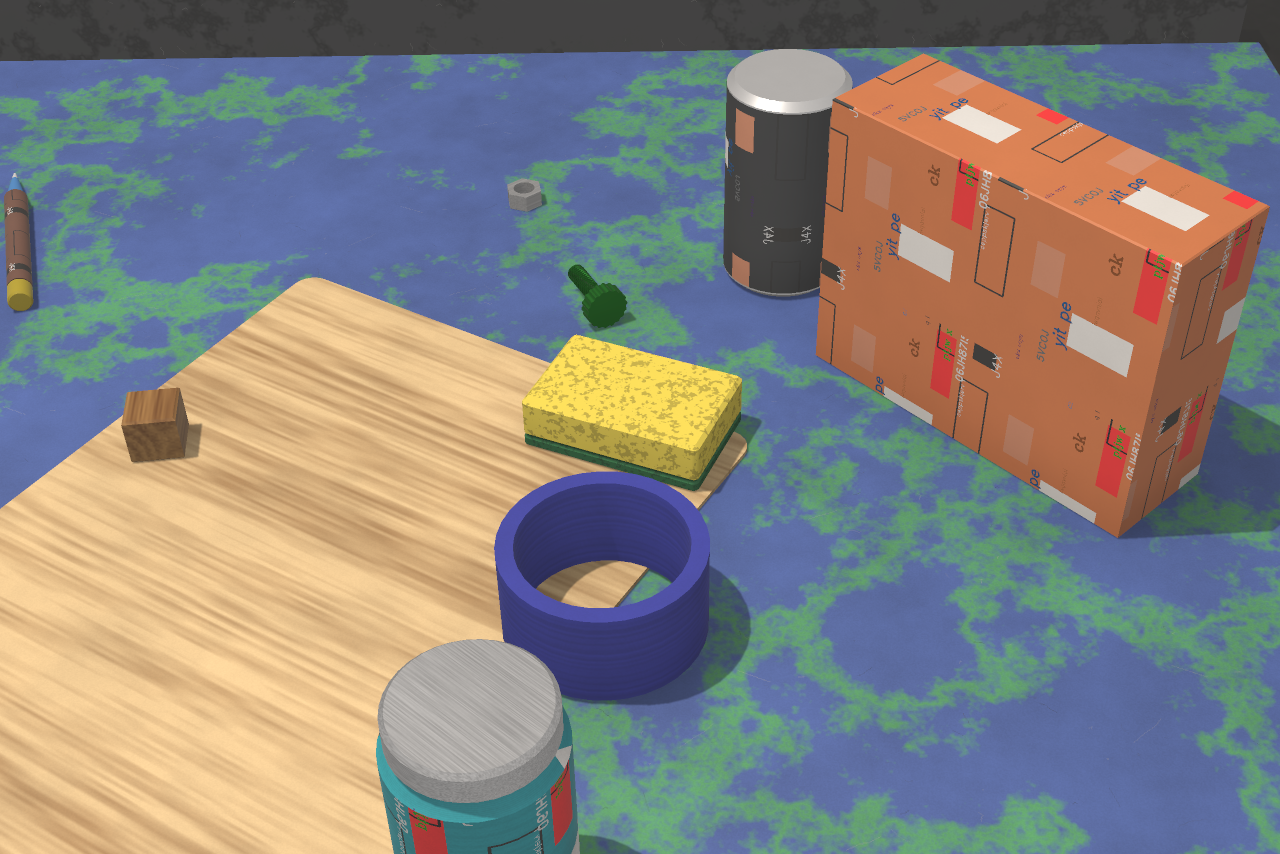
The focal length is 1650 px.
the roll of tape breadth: 9 cm.
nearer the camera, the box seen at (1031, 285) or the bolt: The box.
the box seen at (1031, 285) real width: 21 cm.
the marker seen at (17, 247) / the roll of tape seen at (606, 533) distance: 42 cm.
